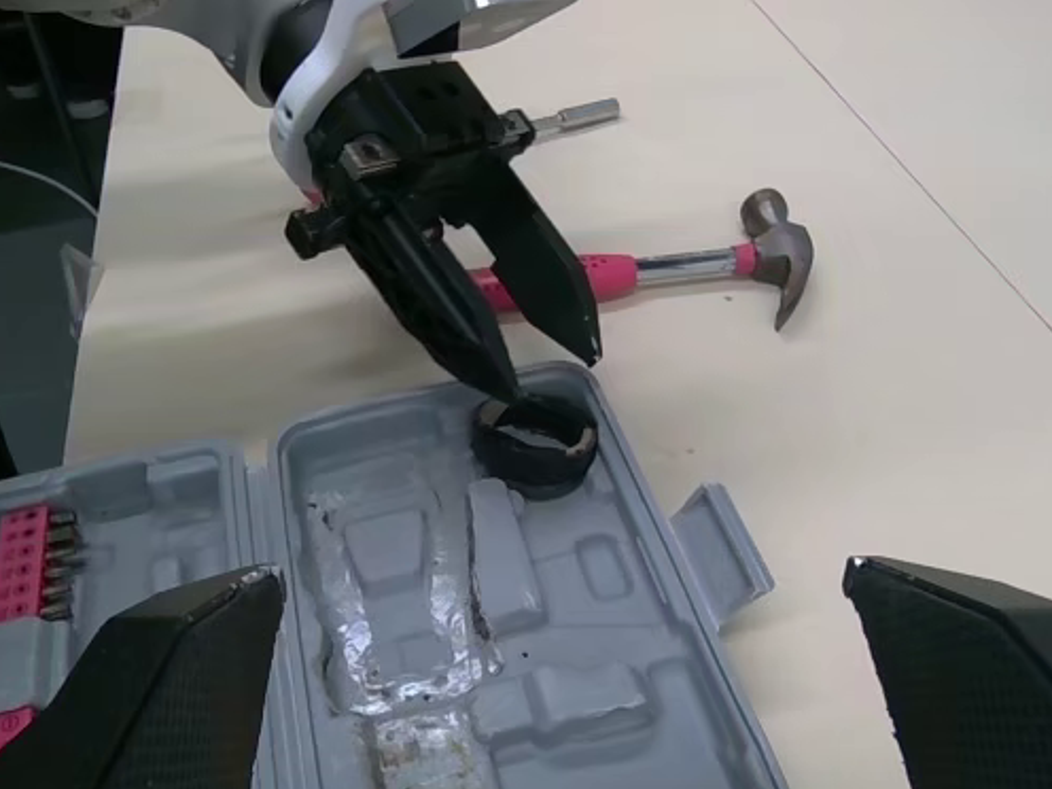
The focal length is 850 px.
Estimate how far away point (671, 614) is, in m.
0.258
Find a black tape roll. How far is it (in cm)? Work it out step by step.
Location: (535, 469)
Edges: (474, 447), (597, 447)
Span in pixels = 597 − 474 = 123 px
Physical span ≈ 4.2 cm
Distance = focal length × physical span ÷ span in pixels = 850 × 4.2 ÷ 123 = 29.0 cm
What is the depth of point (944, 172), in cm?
42.1
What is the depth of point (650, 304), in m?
0.368
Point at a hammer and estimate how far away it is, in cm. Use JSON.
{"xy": [775, 257], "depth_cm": 36.4}
